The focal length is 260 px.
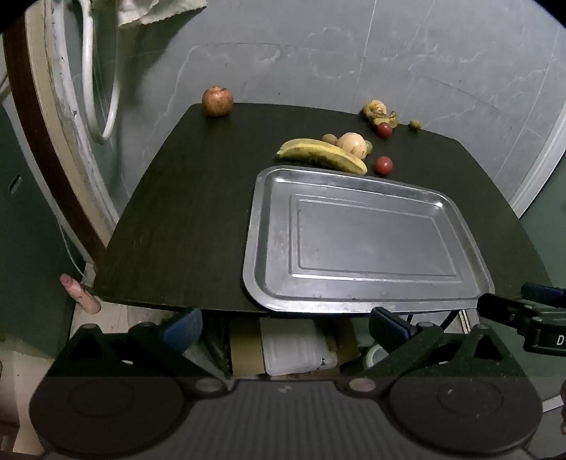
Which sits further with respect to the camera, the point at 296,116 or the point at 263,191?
the point at 296,116

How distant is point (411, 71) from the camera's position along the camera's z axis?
0.509 metres

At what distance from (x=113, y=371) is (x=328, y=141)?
18.53 inches

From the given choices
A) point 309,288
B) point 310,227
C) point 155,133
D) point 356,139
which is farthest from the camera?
point 155,133

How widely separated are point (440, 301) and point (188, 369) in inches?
12.28

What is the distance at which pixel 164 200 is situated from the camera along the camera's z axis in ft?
1.131

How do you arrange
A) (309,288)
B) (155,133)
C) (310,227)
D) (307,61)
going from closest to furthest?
1. (309,288)
2. (310,227)
3. (307,61)
4. (155,133)

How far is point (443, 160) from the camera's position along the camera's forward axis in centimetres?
54.5

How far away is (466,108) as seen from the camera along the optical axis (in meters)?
0.577

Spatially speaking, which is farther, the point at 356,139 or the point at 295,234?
the point at 356,139

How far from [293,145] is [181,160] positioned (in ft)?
0.620

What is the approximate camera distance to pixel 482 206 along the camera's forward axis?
457 mm

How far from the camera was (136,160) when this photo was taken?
26.22 inches

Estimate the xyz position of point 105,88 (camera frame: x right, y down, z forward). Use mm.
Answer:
(-461, -394, 453)

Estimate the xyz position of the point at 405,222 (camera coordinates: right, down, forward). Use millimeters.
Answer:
(177, -37, 379)

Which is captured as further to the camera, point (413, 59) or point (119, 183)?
point (119, 183)

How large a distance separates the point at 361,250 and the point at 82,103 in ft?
2.246

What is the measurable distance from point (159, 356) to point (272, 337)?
754 mm

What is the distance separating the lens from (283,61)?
501 mm

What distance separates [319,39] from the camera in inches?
18.03

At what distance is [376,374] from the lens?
0.066 metres

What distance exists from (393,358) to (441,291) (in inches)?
11.36

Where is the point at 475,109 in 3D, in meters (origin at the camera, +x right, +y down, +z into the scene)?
(0.562, -0.413, 0.575)
